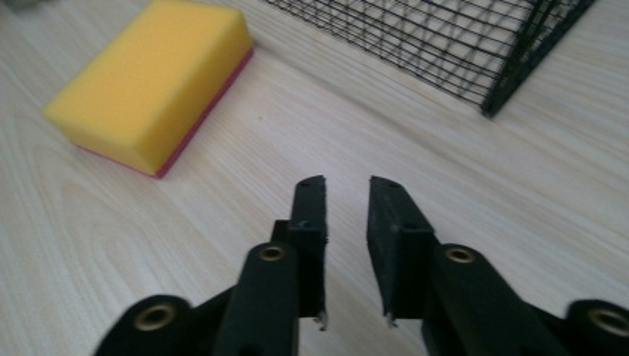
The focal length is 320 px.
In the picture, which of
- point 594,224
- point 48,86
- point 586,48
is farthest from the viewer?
point 48,86

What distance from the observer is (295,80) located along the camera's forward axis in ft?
0.664

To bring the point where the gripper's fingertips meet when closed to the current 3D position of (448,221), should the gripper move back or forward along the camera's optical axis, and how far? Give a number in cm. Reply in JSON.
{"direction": "forward", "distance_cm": 3.5}

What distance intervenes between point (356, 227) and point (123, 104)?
0.445ft

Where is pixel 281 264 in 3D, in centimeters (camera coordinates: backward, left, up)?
(-6.4, 0.7, -1.7)

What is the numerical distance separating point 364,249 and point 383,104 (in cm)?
8.6

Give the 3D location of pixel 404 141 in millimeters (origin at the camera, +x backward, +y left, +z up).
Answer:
(-171, -48, 19)

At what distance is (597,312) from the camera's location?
0.055 metres

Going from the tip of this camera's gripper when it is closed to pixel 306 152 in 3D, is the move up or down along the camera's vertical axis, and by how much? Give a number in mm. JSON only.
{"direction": "up", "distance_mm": 20}

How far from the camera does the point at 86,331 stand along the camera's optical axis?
0.144 m

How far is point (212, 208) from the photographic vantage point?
16.6 centimetres

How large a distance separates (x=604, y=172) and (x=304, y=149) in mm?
143

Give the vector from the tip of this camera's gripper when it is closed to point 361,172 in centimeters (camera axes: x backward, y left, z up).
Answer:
(-5.3, -1.5, 0.9)

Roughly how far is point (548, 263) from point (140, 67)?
0.733 feet

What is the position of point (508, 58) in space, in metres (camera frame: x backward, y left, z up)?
(-0.138, -0.084, 0.052)

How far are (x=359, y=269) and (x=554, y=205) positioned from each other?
93 millimetres

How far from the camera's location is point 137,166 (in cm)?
17.5

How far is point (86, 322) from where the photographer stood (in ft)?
0.478

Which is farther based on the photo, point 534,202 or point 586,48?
point 586,48

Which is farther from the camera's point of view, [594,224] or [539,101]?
[539,101]

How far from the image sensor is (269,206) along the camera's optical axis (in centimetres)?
16.3

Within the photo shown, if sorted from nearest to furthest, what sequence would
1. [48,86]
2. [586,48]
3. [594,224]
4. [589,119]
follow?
1. [594,224]
2. [589,119]
3. [586,48]
4. [48,86]

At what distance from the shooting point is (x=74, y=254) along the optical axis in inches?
6.43

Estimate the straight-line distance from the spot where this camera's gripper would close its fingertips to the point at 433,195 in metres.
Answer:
0.064

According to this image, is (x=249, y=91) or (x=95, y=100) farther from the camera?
(x=249, y=91)

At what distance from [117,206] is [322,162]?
0.372 feet

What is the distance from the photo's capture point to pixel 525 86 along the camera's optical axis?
0.585ft
